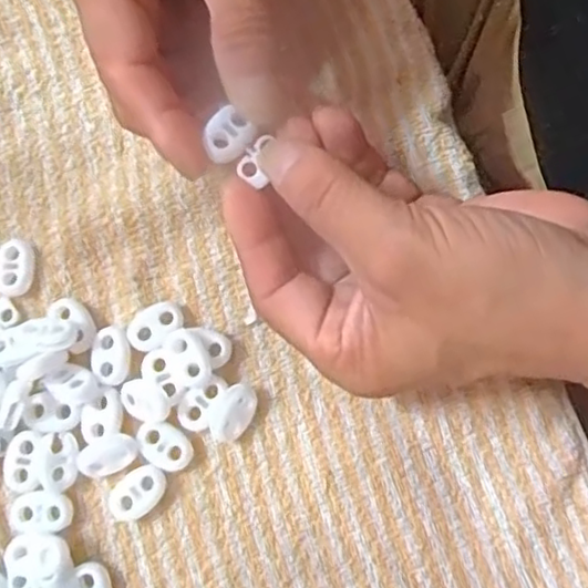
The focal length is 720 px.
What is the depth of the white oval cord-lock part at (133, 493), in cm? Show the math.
Opposite edges: (111, 514), (164, 472)
Physical size ~ 2.5 cm
Size in pixels = sqrt((164 - 111)**2 + (514 - 472)**2) = 68 px
Depth = focal length * physical size / size in pixels = 720 * 2.5 / 68 = 26.5 cm
